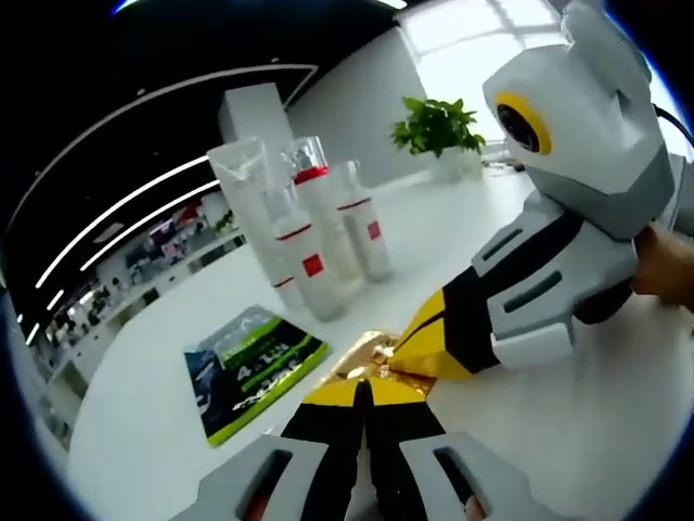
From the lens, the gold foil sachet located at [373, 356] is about 143 mm away.
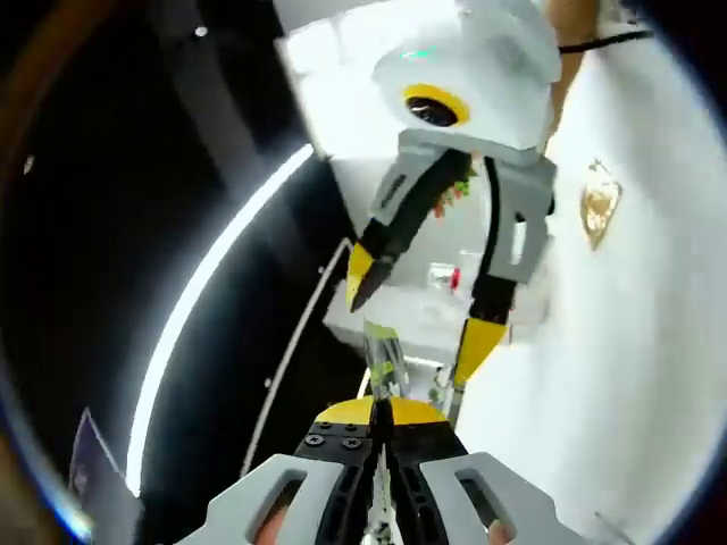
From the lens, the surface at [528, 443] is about 175 mm away.
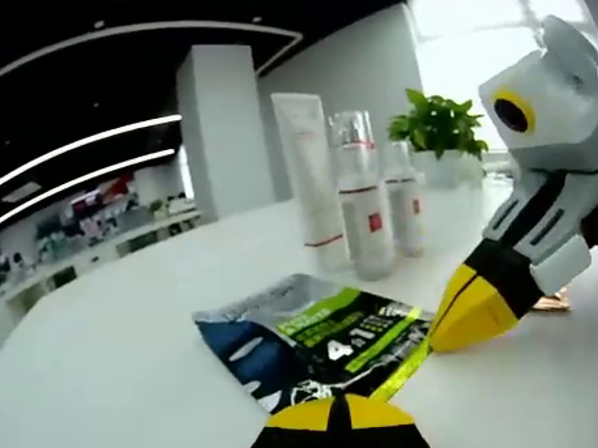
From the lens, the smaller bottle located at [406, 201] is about 271 mm away.
